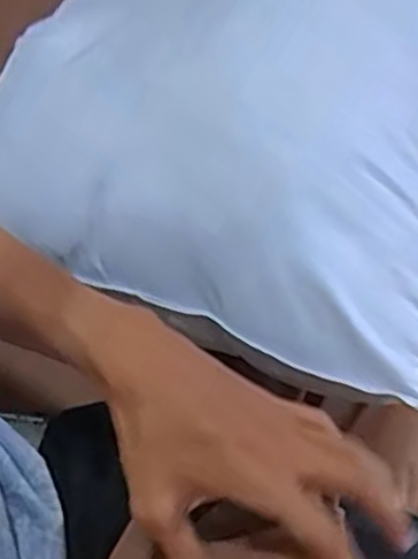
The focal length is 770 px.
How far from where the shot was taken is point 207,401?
415mm

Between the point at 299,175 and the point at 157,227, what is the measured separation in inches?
4.55

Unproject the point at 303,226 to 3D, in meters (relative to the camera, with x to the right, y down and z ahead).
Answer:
(0.070, -0.038, 0.577)

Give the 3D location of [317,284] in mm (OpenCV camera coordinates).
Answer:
(80, 4, 570)

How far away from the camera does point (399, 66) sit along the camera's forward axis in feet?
2.076

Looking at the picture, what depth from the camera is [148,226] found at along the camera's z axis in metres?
0.620

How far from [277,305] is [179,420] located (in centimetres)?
19.9

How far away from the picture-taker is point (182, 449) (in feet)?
1.320

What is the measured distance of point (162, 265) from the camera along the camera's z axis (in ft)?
2.024

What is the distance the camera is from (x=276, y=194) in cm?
58.7

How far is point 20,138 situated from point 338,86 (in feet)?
0.860

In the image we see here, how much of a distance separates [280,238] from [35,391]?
0.284 meters

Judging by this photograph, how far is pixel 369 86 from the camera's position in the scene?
0.626 m

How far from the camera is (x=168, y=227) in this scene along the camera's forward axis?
0.613 m

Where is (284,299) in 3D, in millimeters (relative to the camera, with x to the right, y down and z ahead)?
(56, 15, 579)

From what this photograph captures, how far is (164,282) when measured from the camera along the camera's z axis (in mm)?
618
